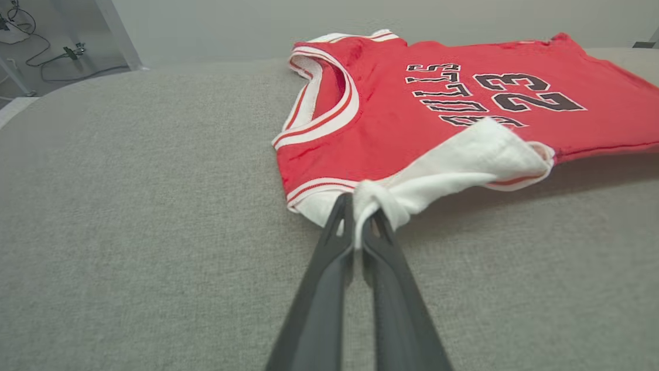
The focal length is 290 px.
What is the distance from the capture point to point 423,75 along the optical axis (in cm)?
32.0

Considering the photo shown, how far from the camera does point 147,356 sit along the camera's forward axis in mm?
152

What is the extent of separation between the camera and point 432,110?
0.875 feet

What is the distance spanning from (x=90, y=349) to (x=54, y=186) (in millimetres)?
148

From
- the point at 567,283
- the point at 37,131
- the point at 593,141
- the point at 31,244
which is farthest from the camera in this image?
the point at 37,131

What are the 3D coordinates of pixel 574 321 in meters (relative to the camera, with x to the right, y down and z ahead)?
(0.143, 0.080, 0.154)

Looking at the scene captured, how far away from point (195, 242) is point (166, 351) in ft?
0.208

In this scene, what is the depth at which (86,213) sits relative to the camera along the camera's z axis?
0.210 m

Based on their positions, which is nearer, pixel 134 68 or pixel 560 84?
pixel 560 84

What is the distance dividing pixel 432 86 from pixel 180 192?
0.265 metres

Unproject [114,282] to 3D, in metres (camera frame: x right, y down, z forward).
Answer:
(-0.131, 0.059, 0.177)

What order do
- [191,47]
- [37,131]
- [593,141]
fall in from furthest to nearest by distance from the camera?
1. [191,47]
2. [37,131]
3. [593,141]

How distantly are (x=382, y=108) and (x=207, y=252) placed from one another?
19.5cm

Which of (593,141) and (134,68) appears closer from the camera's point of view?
(593,141)

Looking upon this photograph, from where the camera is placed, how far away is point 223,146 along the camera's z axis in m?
0.248

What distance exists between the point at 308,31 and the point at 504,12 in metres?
0.407

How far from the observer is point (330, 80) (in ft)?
0.971

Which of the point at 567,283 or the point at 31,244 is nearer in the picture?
the point at 567,283

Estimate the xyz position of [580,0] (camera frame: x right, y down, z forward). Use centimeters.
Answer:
(52.4, -38.8, 53.6)

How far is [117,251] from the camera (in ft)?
0.622

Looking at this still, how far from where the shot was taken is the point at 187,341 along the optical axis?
0.511 feet

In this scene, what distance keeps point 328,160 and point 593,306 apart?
0.196 metres

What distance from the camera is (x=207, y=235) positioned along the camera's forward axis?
0.637ft
